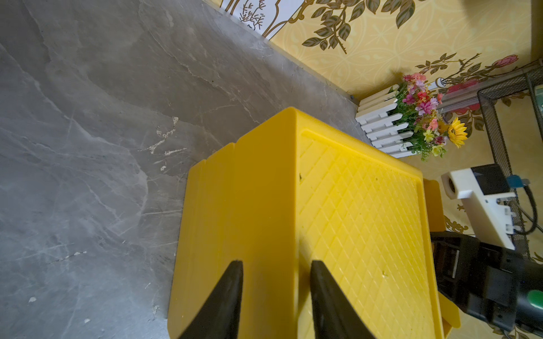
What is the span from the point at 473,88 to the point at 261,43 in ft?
2.083

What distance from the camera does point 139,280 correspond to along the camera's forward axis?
0.222m

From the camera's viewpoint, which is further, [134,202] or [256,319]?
[134,202]

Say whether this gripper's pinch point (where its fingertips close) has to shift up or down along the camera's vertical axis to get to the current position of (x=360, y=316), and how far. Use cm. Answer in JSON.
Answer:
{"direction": "down", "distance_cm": 3.4}

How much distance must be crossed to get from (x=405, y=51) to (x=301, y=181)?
21.03 inches

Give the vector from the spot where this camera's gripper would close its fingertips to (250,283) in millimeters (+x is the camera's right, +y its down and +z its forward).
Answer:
(-12, 11, 9)

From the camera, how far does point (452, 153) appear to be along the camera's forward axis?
2.027ft

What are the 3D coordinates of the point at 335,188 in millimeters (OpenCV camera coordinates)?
(39, 13, 118)

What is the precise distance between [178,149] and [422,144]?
1.984ft

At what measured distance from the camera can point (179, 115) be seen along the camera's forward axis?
0.910ft

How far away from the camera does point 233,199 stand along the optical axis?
0.138 meters

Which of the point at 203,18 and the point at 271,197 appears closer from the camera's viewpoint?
the point at 271,197

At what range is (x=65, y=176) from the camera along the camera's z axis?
7.85 inches

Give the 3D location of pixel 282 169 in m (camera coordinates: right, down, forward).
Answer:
(0.005, 0.002, 0.100)

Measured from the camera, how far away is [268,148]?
0.113 m

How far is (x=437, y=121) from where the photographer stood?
48.5 cm

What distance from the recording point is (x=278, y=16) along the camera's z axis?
38.7 centimetres

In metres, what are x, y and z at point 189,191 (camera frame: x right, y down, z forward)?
(-0.107, 0.032, 0.243)

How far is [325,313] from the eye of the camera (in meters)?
0.069

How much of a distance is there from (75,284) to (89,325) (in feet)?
0.141

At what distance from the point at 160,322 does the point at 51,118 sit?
24.6 centimetres

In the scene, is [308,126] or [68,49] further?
[68,49]

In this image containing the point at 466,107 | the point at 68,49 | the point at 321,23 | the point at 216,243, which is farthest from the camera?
the point at 466,107

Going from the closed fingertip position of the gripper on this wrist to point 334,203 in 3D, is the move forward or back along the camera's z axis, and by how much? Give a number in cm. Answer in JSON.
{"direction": "forward", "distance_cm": 1.9}

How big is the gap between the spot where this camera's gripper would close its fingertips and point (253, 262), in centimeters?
1.5

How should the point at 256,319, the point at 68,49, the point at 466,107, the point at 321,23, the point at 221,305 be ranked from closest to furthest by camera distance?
the point at 221,305
the point at 256,319
the point at 68,49
the point at 321,23
the point at 466,107

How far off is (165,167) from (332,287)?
0.251 meters
